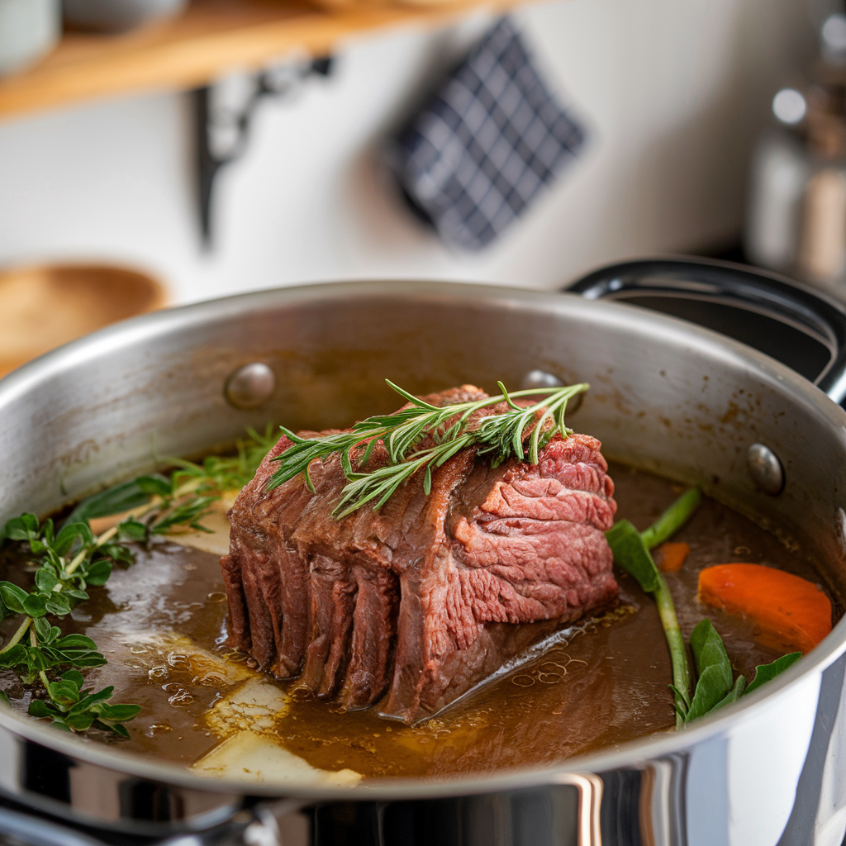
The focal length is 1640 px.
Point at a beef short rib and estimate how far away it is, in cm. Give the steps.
Location: (417, 571)
Endpoints: (231, 615), (610, 527)
Size in pixels = sqrt((610 - 231)^2 + (615 - 527)^2) = 389 px
Physical size ≈ 12.9 cm
Depth = focal length * physical size / size in pixels = 1640 * 12.9 / 389 = 54.4 cm
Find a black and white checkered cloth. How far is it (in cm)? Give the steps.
Location: (484, 143)
Endpoints: (439, 235), (528, 54)
Size in pixels = sqrt((528 - 439)^2 + (235 - 54)^2) = 202 px
Physical size ≈ 14.9 cm
Depth = focal length * physical size / size in pixels = 1640 * 14.9 / 202 = 121.0 cm
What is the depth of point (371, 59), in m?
1.171
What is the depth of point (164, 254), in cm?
110.8
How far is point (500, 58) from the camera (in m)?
1.211
